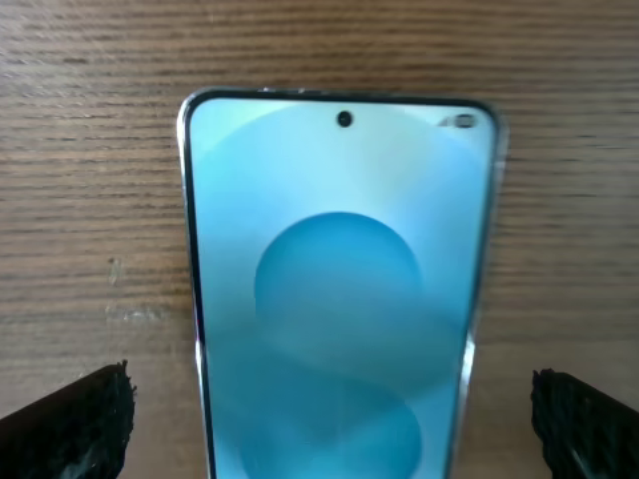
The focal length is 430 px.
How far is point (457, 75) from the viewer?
0.325ft

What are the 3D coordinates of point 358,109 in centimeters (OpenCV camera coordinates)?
(0.9, -2.8, 9.4)

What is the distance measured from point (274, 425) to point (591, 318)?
9.5 cm

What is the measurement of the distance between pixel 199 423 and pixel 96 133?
0.275 feet

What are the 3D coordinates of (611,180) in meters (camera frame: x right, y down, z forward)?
(0.076, -0.015, 0.108)

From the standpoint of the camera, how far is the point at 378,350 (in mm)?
111

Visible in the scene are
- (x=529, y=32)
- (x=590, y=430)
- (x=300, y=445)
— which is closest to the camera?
(x=590, y=430)

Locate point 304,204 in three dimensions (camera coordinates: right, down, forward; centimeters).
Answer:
(-0.3, -0.8, 10.0)

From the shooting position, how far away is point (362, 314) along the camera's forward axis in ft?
0.352

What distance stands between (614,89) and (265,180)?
0.087 m

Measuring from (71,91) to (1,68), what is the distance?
0.57 inches

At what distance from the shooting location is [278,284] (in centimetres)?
10.5

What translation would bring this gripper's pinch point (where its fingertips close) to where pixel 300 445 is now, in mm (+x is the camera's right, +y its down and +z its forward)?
(-9, 23, 25)

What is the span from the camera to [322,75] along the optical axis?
98 mm

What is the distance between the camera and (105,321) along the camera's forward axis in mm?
116

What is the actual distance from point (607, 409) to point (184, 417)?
0.107 metres

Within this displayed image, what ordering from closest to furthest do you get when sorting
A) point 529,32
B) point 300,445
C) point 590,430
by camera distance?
point 590,430
point 529,32
point 300,445

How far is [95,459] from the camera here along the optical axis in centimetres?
8.6

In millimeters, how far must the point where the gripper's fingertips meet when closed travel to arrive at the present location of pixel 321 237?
35

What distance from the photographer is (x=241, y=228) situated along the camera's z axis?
0.101 meters

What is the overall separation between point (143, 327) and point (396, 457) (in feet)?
0.260

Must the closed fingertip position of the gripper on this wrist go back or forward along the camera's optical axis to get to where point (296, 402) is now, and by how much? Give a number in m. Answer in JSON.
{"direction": "forward", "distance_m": 0.021}

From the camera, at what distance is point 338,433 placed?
119mm

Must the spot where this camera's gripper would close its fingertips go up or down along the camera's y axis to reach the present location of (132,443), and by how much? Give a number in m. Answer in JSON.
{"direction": "down", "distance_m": 0.026}

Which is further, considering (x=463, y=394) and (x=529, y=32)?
(x=463, y=394)

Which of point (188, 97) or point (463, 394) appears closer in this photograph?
point (188, 97)
